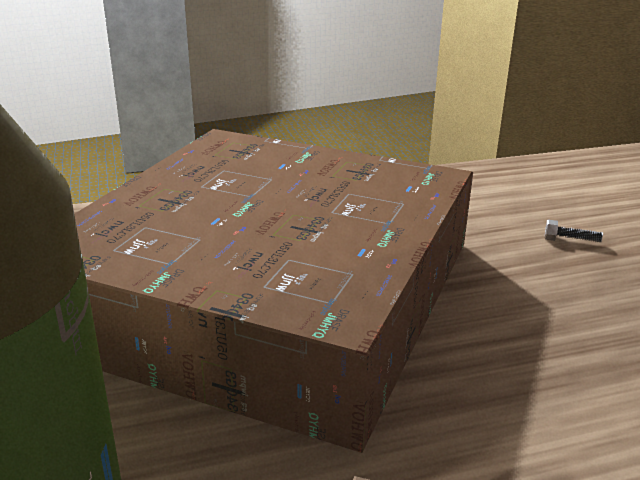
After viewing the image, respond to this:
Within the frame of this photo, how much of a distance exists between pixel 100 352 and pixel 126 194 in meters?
0.080

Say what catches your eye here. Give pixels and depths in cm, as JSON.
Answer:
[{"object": "box", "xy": [273, 277], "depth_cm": 25.5}]

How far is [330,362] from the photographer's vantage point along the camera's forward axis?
0.223 m

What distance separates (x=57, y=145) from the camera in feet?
7.370

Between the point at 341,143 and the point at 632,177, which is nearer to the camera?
the point at 632,177

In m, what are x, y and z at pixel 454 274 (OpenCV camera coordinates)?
(0.065, 0.017, 0.340)

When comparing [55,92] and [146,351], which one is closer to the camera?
[146,351]

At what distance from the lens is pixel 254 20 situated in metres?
2.375

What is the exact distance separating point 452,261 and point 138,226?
149 mm

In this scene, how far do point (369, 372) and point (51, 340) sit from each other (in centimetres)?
11.1

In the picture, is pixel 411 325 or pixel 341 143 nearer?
pixel 411 325

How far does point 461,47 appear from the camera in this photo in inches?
57.68

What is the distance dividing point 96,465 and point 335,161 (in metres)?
0.219

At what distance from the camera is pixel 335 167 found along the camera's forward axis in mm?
346

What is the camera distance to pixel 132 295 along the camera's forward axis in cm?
24.6

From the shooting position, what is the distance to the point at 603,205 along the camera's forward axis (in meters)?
0.410

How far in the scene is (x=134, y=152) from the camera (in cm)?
203.0

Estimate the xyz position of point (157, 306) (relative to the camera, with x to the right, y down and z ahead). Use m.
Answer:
(-0.057, 0.023, 0.243)
